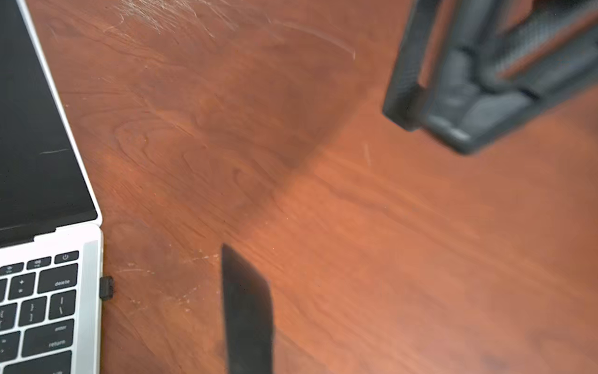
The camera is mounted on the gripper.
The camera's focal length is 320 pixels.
the wireless mouse receiver at column 106, row 287 camera range ... 198mm
depth at pixel column 443, row 292 ... 226mm
more remote of pixel column 513, row 257 and pixel column 304, row 366 ... Pixel column 513, row 257
distance from camera to pixel column 140, row 86 ... 305mm
Euclidean distance pixel column 14, row 54 to the wireless mouse receiver at column 106, row 287 ... 139mm
pixel column 135, row 338 distance from lens ... 187mm
estimated 3D distance, pixel column 140, row 86 to pixel column 289, row 277 ... 233mm
depth to pixel column 289, row 277 ... 219mm
